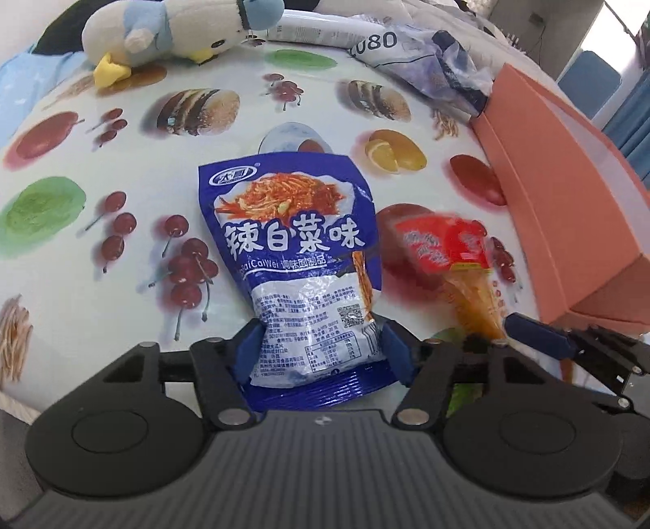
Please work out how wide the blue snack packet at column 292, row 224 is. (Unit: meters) roughly 0.09 m
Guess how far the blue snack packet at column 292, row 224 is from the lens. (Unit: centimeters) Depth: 17 cm.
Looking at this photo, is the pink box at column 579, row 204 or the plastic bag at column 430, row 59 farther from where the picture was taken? the plastic bag
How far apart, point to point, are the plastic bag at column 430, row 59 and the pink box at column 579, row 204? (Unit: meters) That's roughly 0.28 m.
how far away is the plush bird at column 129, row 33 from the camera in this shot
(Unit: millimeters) About 215 mm from the camera.
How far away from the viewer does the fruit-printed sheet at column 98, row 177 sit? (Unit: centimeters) Looks like 19 cm.
